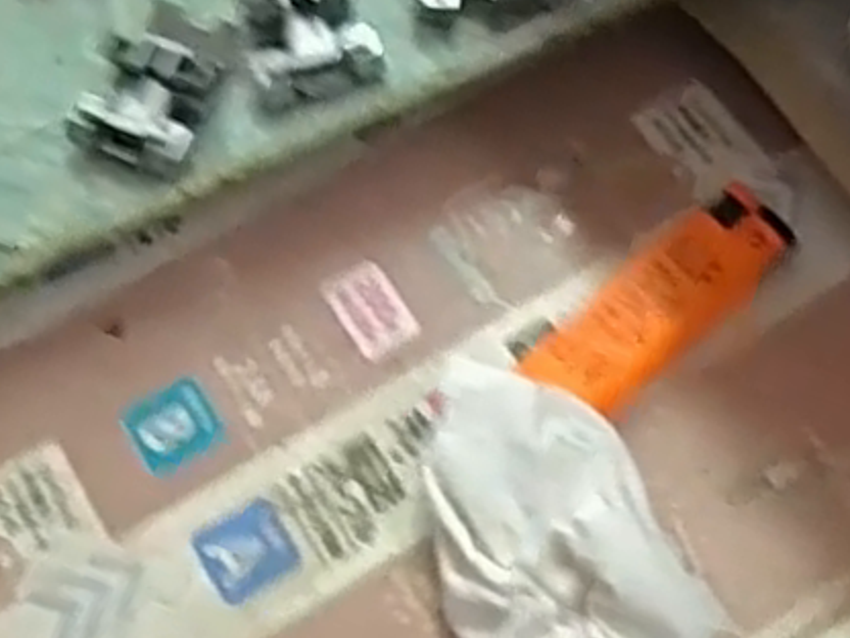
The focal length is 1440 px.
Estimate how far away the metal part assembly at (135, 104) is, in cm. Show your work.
Edge pixels: (169, 35), (114, 165)
True size ≈ 3.6 cm
Apparent size = √((169 − 114)² + (165 − 35)²) = 141 px
Distance from the camera = focal length × true size / apparent size = 1440 × 3.6 / 141 = 36.8 cm
